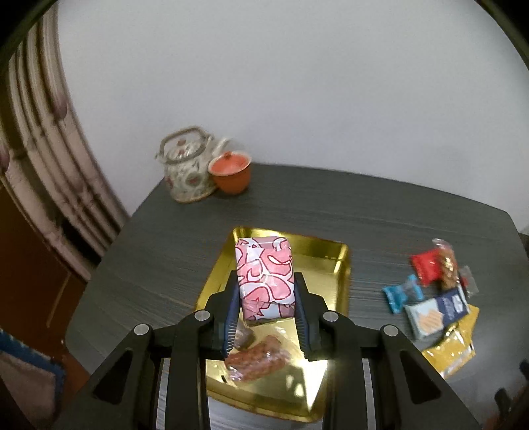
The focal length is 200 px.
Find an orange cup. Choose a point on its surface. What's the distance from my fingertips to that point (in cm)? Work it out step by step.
Where the fingertips would meet: at (265, 276), depth ≈ 13.1 cm
Orange cup: at (228, 169), depth ≈ 38.4 cm
Ahead = object depth - fingertip depth = 38.4 - 13.1 = 25.3 cm
Right of the fingertips ≈ -7.2 cm
Down from the fingertips ≈ -14.0 cm
Straight-line distance = √(ahead² + right² + down²) = √(25.3² + (-7.2)² + (-14.0)²) = 29.8 cm
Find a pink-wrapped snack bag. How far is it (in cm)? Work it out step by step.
Location: (265, 272)
Opposite edges: (238, 282), (293, 276)
Size in the image = √((293 - 238)² + (282 - 276)²) = 55 px
Actual size ≈ 3.0 cm
Distance from the camera = focal length × actual size / size in the image = 200 × 3.0 / 55 = 10.9 cm
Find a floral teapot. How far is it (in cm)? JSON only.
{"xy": [188, 178], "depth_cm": 39.4}
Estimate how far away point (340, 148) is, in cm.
42.5
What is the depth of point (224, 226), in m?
0.377
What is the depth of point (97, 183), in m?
0.683
